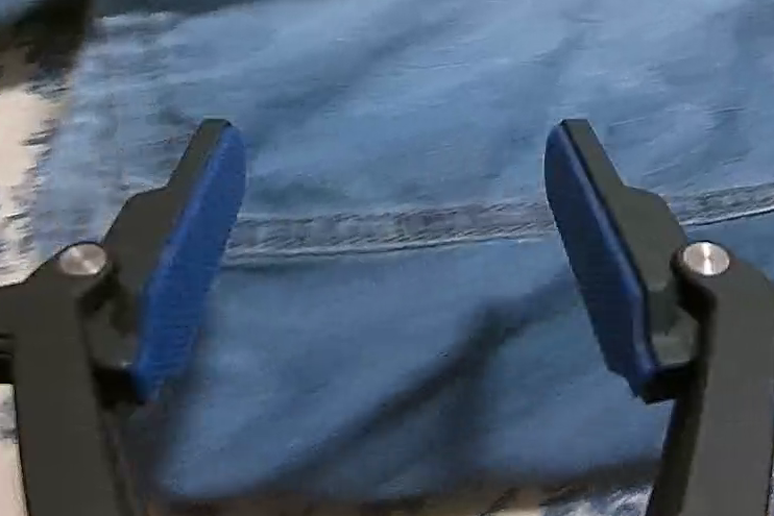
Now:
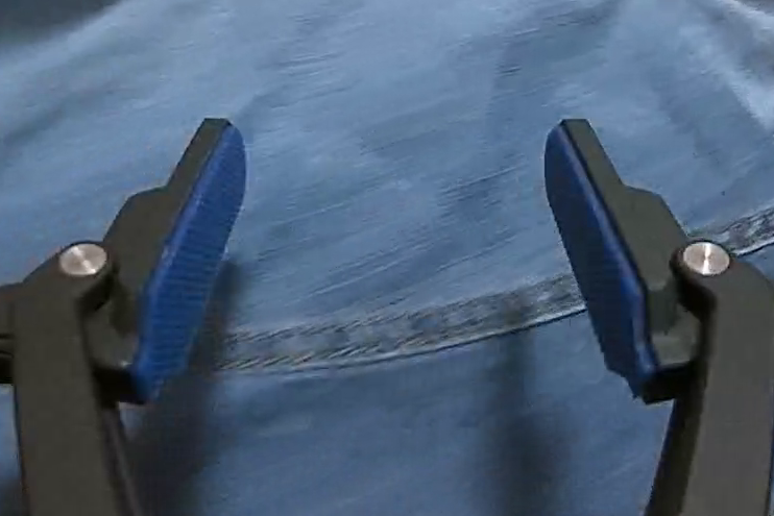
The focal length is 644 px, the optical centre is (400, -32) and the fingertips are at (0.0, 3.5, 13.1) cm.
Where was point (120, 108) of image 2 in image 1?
[454, 40]
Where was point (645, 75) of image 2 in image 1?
out of view
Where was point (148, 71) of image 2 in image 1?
[474, 12]
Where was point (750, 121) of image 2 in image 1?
out of view
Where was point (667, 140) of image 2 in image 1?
out of view
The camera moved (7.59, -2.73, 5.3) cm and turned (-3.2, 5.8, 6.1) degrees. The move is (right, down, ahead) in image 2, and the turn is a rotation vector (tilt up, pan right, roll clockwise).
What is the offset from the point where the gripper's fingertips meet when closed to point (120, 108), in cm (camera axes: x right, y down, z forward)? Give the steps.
In image 1: (454, 40)
Lens distortion: too large to triangulate
Estimated depth ≈ 16.3 cm
Right of the camera ≈ -7.7 cm
Down from the camera ≈ 3.9 cm
From the fingertips = (right, down, depth) - fingertips = (-7.7, 3.9, 16.3) - (0.0, 3.5, 13.1) = (-7.7, 0.4, 3.2) cm
Would the fingertips close on that exact spot? no
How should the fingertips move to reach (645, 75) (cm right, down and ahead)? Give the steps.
In image 1: out of view, so can't triangulate
Estimated depth ≈ 19.0 cm
Right of the camera ≈ 7.7 cm
Down from the camera ≈ 3.4 cm
From the fingertips = (right, down, depth) - fingertips = (7.7, 3.4, 19.0) - (0.0, 3.5, 13.1) = (7.7, -0.1, 5.9) cm
Would the fingertips close on that exact spot? no
